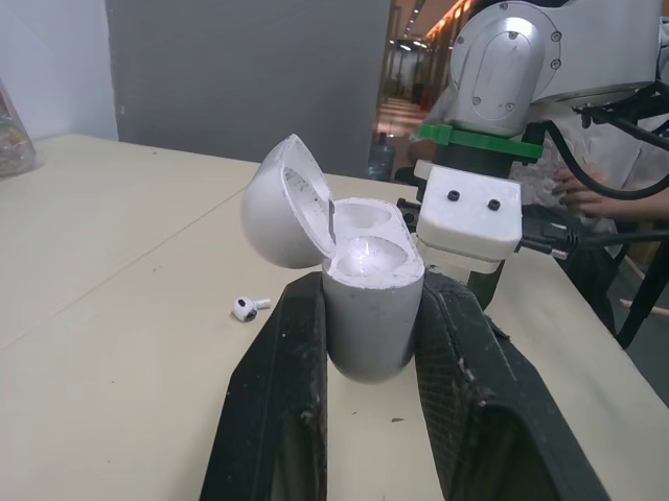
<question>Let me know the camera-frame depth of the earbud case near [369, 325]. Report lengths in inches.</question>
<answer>I'd estimate 3 in.</answer>
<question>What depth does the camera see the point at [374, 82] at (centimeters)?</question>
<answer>It's about 80 cm away.</answer>
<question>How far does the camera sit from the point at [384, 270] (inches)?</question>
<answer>Close to 3 in.</answer>
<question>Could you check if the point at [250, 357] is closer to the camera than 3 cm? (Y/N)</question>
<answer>N.</answer>
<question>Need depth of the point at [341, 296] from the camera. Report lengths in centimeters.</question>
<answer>Roughly 8 cm.</answer>
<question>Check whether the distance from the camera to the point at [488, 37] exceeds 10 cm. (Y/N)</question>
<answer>Y.</answer>
